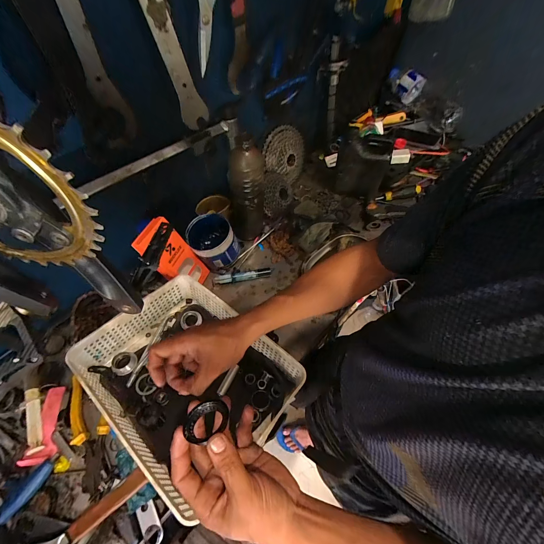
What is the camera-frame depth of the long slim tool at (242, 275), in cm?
62.5
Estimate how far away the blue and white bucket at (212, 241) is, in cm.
60.6
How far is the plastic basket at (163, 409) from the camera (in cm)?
45.4
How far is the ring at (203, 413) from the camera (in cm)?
27.9
